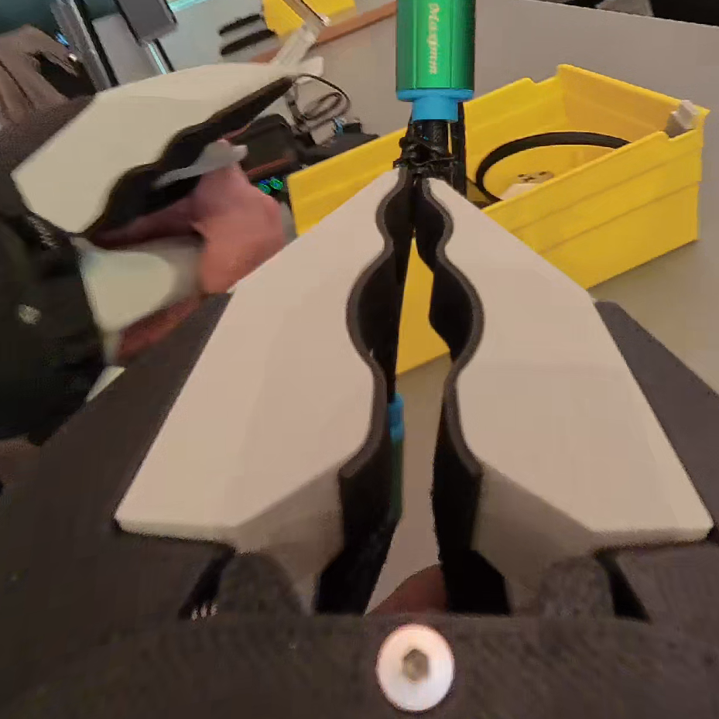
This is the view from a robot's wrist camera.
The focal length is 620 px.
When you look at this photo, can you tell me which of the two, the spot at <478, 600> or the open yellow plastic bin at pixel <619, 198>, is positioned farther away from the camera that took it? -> open yellow plastic bin at pixel <619, 198>
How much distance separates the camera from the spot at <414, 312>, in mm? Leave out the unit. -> 419
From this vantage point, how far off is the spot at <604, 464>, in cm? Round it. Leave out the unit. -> 7
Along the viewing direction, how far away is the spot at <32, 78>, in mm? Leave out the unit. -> 1984
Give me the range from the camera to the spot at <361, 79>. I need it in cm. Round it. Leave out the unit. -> 118
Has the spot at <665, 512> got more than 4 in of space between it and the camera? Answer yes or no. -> No
